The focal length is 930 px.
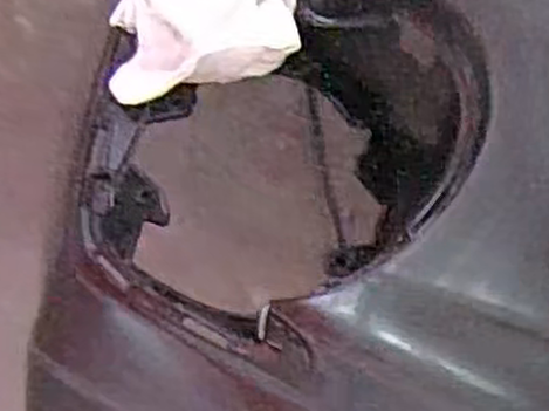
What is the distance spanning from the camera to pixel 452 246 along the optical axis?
0.33 metres

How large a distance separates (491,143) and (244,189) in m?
0.92

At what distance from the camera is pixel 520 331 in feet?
0.99

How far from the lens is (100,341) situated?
0.39m

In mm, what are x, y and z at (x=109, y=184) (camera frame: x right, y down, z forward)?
(-76, -9, 462)

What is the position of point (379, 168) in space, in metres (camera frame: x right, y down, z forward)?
(0.051, -0.018, 0.450)

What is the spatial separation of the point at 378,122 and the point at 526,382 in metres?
0.18

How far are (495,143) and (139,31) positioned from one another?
0.22m

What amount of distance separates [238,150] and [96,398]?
0.87 m

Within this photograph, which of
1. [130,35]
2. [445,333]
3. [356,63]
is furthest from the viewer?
[130,35]

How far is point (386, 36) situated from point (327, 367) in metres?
0.15

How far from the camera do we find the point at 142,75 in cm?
48.3

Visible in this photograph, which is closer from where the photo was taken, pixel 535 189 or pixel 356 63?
pixel 535 189

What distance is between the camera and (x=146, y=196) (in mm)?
456

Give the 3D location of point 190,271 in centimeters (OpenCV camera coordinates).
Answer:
(-10.7, 8.6, 124.2)

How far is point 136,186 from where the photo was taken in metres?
0.46

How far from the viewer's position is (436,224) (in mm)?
334

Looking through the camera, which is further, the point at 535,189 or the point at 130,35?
the point at 130,35

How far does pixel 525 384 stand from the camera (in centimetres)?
29.2

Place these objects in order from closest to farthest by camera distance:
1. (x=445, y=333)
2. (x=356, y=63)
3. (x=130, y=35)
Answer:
(x=445, y=333) < (x=356, y=63) < (x=130, y=35)

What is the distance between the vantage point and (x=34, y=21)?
4.393ft

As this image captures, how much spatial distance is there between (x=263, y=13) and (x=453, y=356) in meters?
0.21
